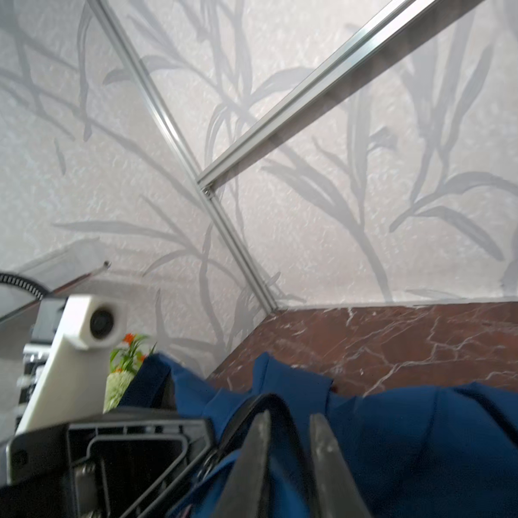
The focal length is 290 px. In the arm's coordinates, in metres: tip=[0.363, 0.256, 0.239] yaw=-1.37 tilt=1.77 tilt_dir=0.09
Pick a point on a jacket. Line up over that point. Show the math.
Jacket: pixel (510, 426)
Where the gripper would land: below the picture
Gap right in the picture ~ 0.100 m
Gap up in the picture ~ 0.086 m
Picture right, in the arm's axes = (cos(yaw), sin(yaw)) = (cos(-1.37), sin(-1.37)) = (0.199, -0.980)
Picture up, in the arm's axes = (-sin(yaw), cos(yaw)) = (0.980, 0.199)
Move = gap right * picture right + gap up * picture up = 0.100 * (0.199, -0.980) + 0.086 * (0.980, 0.199) = (0.104, -0.081) m
Goal = tip + move = (0.363, 0.256) + (0.104, -0.081) = (0.467, 0.175) m
Distance to move = sqrt(0.104**2 + (-0.081)**2) = 0.132 m
Already lined up (within 0.02 m)? 0.132 >= 0.02, so no
